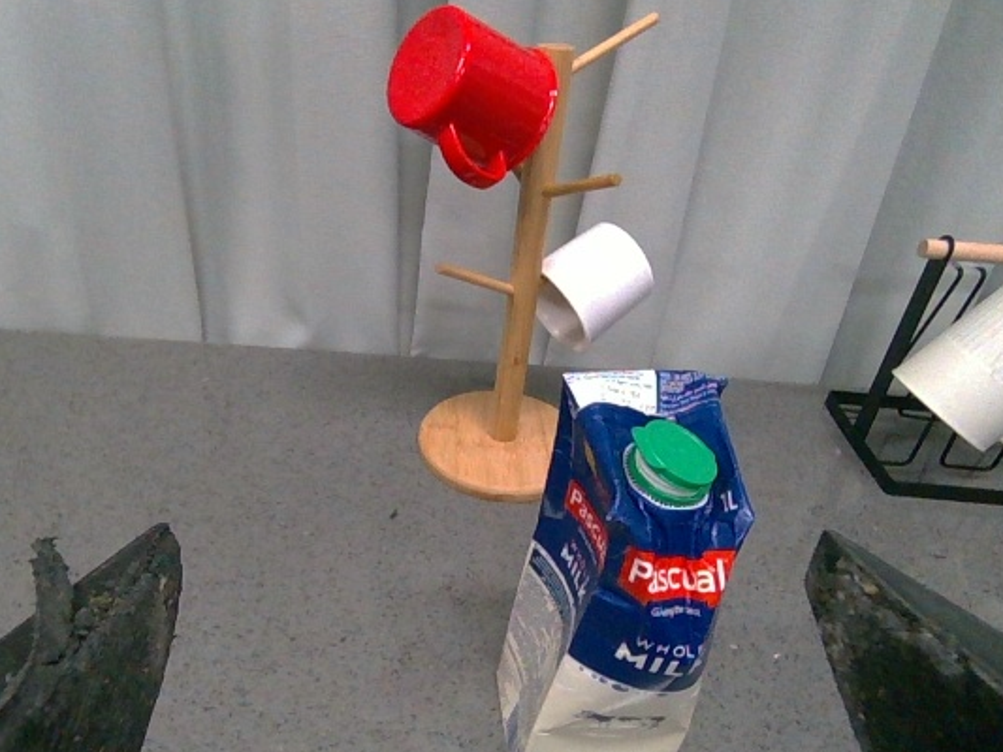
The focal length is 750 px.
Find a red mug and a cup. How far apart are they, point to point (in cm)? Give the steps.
Red mug: at (477, 93), depth ≈ 39.0 cm
Cup: at (597, 277), depth ≈ 50.8 cm
Gap across the image ≈ 11.7 cm
Depth gap = 50.8 − 39.0 = 11.8 cm
Distance = √(gap across the image² + depth gap²) = √(11.7² + 11.8²) = 16.6 cm
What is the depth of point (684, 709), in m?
0.32
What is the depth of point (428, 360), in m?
0.70
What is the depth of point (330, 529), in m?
0.51
